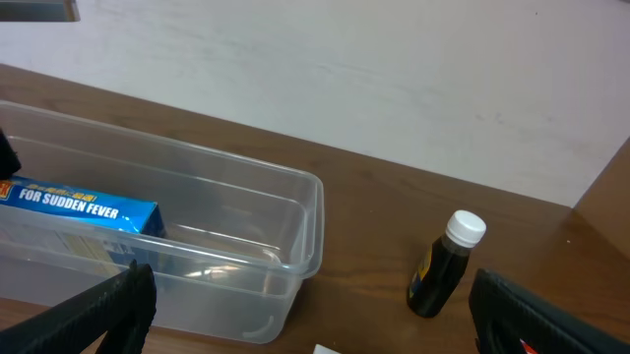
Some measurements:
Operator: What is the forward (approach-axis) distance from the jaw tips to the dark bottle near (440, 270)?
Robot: 161mm
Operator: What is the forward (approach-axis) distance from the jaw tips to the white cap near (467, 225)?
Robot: 164mm
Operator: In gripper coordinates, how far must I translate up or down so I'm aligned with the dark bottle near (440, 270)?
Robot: Down: 132mm
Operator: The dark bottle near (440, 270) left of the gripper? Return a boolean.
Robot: False
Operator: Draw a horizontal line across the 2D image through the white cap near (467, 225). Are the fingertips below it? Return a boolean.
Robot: True
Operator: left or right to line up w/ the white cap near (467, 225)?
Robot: Right
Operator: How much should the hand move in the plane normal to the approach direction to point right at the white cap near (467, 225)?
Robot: Right: 134mm, down: 84mm
